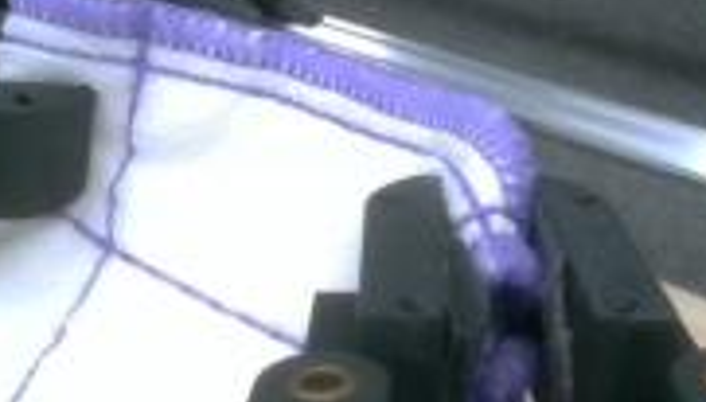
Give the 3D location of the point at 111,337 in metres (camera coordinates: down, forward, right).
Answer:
(0.022, 0.139, -0.039)

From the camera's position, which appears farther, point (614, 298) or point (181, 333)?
point (181, 333)

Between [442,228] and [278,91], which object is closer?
[442,228]

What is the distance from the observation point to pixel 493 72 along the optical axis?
131.2cm

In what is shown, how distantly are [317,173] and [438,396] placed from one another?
53mm

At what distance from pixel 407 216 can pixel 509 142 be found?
19mm

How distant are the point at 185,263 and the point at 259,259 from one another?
0.047ft

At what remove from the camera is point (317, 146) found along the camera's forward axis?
0.122m

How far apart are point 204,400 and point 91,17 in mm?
64

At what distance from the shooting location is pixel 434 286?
0.258 feet

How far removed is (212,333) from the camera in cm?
12.9

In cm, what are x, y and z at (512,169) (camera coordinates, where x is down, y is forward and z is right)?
(-0.4, 10.0, 1.9)

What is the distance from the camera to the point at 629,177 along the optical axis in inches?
46.31

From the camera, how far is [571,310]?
0.079m

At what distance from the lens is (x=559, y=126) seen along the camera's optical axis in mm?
1227

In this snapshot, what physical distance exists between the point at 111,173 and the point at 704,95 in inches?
49.23

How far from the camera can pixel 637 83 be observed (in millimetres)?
1281

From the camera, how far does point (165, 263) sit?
13.5 centimetres

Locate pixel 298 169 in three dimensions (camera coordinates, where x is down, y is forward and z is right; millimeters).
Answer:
(-5, 124, -8)
